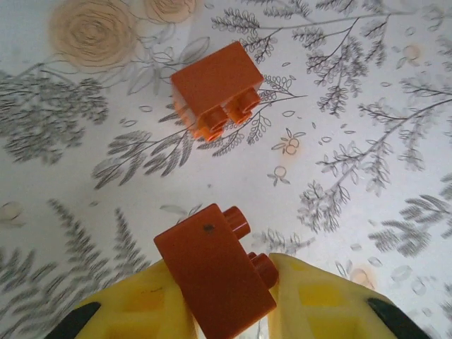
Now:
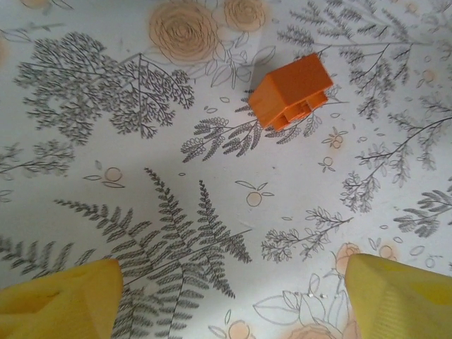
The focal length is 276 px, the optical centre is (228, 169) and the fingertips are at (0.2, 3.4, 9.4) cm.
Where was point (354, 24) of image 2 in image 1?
out of view
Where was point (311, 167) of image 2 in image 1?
[257, 180]
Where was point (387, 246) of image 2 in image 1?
[360, 270]
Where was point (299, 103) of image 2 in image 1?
[217, 108]
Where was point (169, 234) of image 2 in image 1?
[79, 277]
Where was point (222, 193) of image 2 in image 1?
[144, 222]
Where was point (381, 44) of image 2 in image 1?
[347, 20]
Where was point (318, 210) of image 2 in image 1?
[269, 232]
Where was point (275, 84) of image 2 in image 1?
[179, 89]
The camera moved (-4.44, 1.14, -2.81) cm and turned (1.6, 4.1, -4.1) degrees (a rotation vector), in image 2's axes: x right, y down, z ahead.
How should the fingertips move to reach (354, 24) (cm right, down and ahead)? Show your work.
Same point in image 1: out of view, so can't triangulate
Depth by eye: about 18.9 cm
Right of the camera: about 8.7 cm
Down from the camera: about -10.1 cm
From the fingertips = (right, down, depth) - fingertips = (8.7, -10.1, 18.9) - (0.2, 3.4, 9.4) = (8.5, -13.5, 9.5) cm
Between the fingers? no
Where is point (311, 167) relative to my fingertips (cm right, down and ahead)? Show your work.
Same point in image 1: (257, 180)
Lens distortion: small
Corrected for the turn = (257, 180) rotated by (-1.6, -4.1, 4.1) degrees = (236, 189)
Shift in x = 236 - 311 = -75 px
Pixels from centre = 236 - 228 = 8 px
Depth = (focal length * move right - pixels from centre * move ahead) / shift = (276 * (-4.44) - 8 * (-2.81)) / (-75) = (-1225.44 - (-22.48)) / (-75) = -1202.96 / (-75) = 16.0 cm
Right of the camera = (x - centre x) * depth / focal length = (311 - 228) * 16.0 / 276 = 4.8 cm
Down from the camera = (y - centre y) * depth / focal length = (167 - 169) * 16.0 / 276 = -0.1 cm
From the fingertips = (right, down, depth) - fingertips = (4.8, -0.1, 16.0) - (0.2, 3.4, 9.4) = (4.6, -3.5, 6.6) cm
Between the fingers? no
